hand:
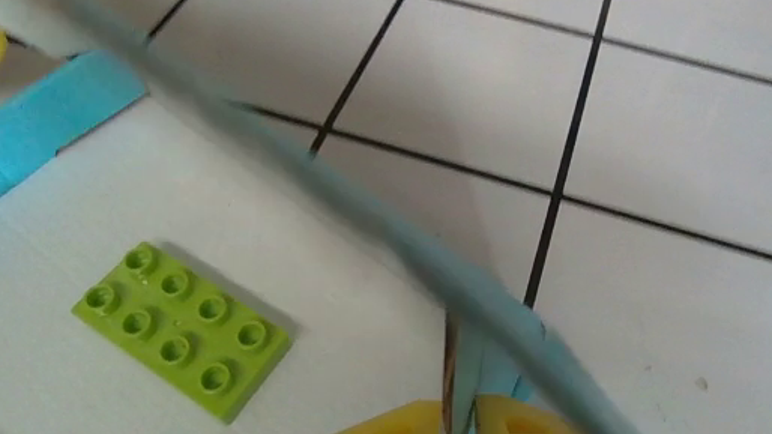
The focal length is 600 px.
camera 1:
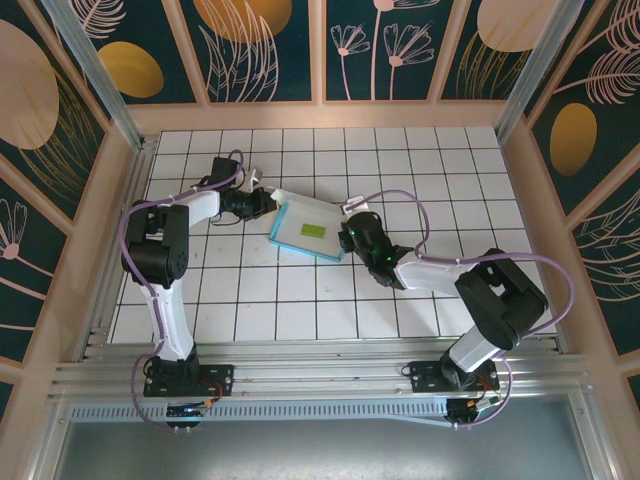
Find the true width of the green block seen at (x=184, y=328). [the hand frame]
~3.1cm.
